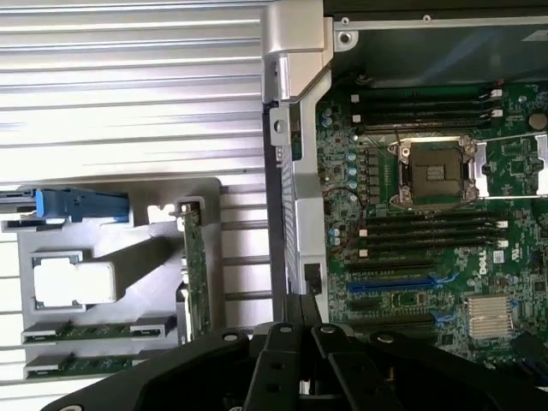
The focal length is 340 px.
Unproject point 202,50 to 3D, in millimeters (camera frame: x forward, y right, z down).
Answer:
(368, -78, -175)

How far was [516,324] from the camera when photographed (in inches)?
14.50

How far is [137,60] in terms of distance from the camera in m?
0.368

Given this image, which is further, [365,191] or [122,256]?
[365,191]

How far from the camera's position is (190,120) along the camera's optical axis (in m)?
0.371

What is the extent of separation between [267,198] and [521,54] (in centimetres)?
25.9

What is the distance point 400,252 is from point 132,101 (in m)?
0.335

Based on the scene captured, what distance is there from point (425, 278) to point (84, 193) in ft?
1.103

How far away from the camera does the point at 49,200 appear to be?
20.5 centimetres

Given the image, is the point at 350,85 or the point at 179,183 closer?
the point at 350,85

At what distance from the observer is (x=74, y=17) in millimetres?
364

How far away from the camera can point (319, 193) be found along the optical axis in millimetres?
207

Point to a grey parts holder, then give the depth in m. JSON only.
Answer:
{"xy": [129, 248], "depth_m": 0.281}

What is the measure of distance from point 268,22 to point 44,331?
1.171 feet

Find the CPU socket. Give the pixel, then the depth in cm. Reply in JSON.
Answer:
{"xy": [432, 171], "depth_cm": 35.8}

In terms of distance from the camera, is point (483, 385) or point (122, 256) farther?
point (122, 256)

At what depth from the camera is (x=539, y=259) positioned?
1.198 feet

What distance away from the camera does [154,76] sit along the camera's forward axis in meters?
0.369

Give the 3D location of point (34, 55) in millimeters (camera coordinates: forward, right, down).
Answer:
(364, -261, -169)
